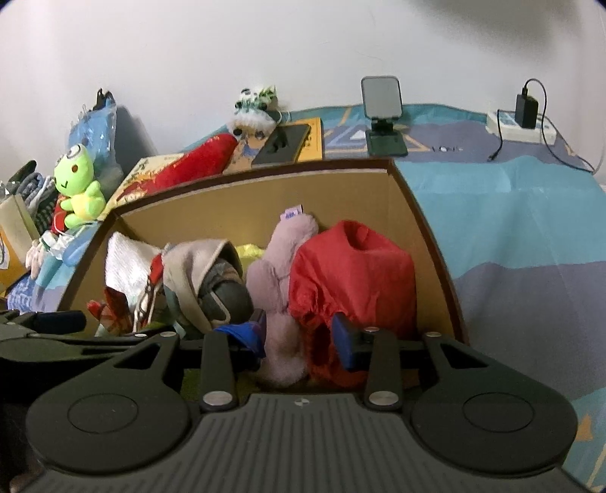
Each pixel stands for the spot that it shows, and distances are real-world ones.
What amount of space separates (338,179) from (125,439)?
25.3 centimetres

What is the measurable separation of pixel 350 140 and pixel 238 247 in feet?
1.029

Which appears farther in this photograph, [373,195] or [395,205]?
[373,195]

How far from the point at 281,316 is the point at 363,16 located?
53.0 cm

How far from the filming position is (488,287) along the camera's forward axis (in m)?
0.237

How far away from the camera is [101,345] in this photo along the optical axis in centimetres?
10.1

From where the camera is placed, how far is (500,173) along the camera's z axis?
1.132 ft

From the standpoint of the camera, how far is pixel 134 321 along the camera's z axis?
0.665 feet

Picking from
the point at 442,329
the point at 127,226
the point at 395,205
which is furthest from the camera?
the point at 127,226

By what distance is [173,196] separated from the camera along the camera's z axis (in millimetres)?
275

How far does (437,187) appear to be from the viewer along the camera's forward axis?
1.178ft

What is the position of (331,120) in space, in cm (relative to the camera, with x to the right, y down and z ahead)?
(5.9, -27.5, 55.7)

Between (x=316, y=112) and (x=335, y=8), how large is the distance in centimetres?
23.5

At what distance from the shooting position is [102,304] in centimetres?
18.8

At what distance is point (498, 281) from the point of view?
241 mm

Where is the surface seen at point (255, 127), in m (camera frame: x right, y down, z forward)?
(-0.094, -0.239, 0.514)

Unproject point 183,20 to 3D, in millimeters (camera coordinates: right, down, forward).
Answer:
(-250, -473, 399)

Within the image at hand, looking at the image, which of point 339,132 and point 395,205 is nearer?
point 395,205

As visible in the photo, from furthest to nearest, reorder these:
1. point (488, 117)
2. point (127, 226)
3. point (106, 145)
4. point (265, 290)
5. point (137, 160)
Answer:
1. point (137, 160)
2. point (106, 145)
3. point (488, 117)
4. point (127, 226)
5. point (265, 290)

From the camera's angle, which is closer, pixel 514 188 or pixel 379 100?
pixel 514 188

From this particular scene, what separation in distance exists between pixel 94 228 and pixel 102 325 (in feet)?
1.147

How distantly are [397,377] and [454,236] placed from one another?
27.6cm

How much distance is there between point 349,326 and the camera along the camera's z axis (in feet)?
0.390
